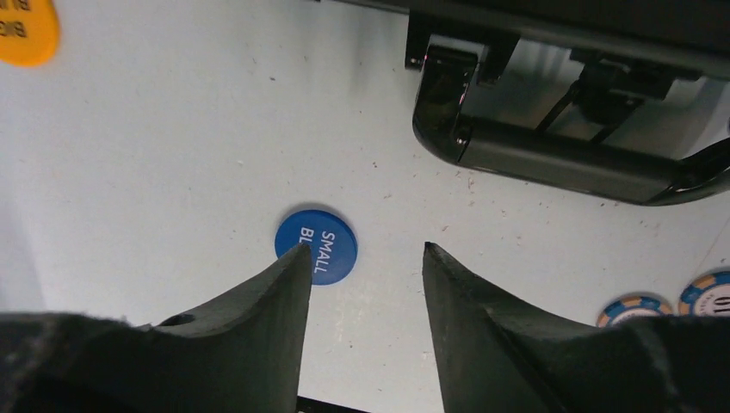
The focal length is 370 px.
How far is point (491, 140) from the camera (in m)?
0.159
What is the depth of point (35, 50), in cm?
19.0
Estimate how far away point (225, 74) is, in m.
0.185
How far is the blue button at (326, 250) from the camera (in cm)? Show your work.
Real size ≈ 4.8 cm
Edges: (286, 219), (351, 270)
Size in pixels = √((351 − 286)² + (270 − 219)²) = 83 px
Depth = focal length × real size / size in pixels = 370 × 4.8 / 83 = 21.4 cm
